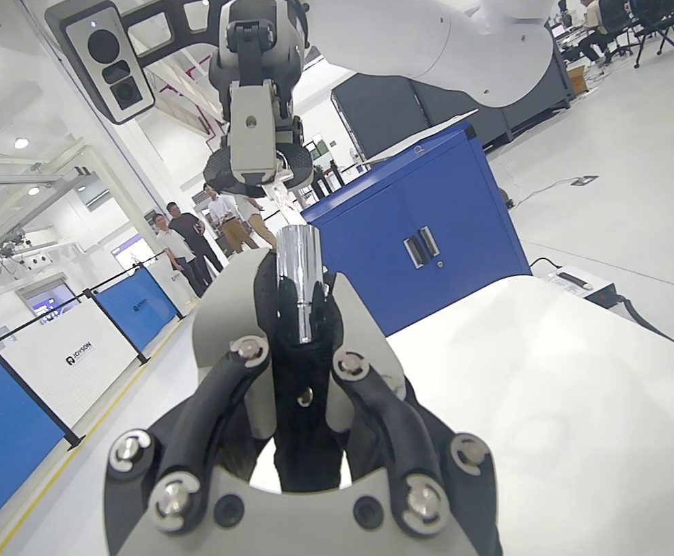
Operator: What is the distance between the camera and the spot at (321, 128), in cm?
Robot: 622.7 cm
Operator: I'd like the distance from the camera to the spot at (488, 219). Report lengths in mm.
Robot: 1156 mm
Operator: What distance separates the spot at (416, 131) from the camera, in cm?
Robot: 383.7 cm
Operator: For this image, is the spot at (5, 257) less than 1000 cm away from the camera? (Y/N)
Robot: Y
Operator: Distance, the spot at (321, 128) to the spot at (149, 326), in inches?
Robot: 183.1 in
